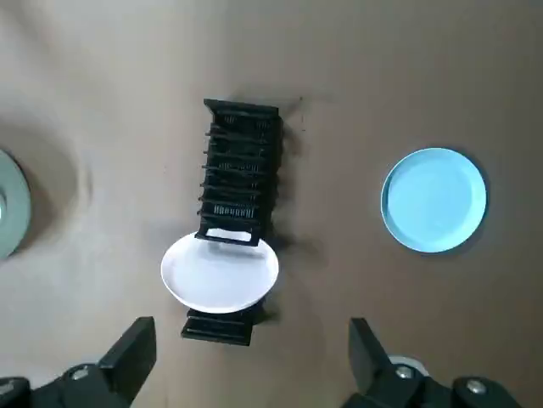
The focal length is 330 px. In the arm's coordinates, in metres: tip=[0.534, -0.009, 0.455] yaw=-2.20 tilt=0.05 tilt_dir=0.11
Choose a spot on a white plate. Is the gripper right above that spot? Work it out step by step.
White plate: pixel (220, 274)
Spot straight below the gripper: (277, 216)
Error right in the image ~ -0.092 m
Error up in the image ~ -0.087 m
Image right, in the arm's axes = (cos(yaw), sin(yaw)) = (cos(-2.20), sin(-2.20)) = (-0.589, -0.808)
Image up, in the arm's axes = (-sin(yaw), cos(yaw)) = (0.808, -0.589)
Move = error right * image right + error up * image up = -0.092 * (-0.589, -0.808) + (-0.087) * (0.808, -0.589) = (-0.016, 0.126) m
Target = tip + move = (0.534, -0.009) + (-0.016, 0.126) = (0.518, 0.117) m
Length of the move = sqrt((-0.016)**2 + 0.126**2) = 0.127 m
Lined up (within 0.02 m)? 0.127 >= 0.02, so no
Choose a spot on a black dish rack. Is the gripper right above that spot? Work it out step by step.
Black dish rack: pixel (238, 170)
Spot straight below the gripper: (277, 216)
Error right in the image ~ -0.065 m
Error up in the image ~ 0.083 m
Image right, in the arm's axes = (cos(yaw), sin(yaw)) = (cos(-2.20), sin(-2.20)) = (-0.589, -0.808)
Image up, in the arm's axes = (-sin(yaw), cos(yaw)) = (0.808, -0.589)
Move = error right * image right + error up * image up = -0.065 * (-0.589, -0.808) + 0.083 * (0.808, -0.589) = (0.105, 0.004) m
Target = tip + move = (0.534, -0.009) + (0.105, 0.004) = (0.639, -0.005) m
Length of the move = sqrt(0.105**2 + 0.004**2) = 0.105 m
Lined up (within 0.02 m)? 0.105 >= 0.02, so no
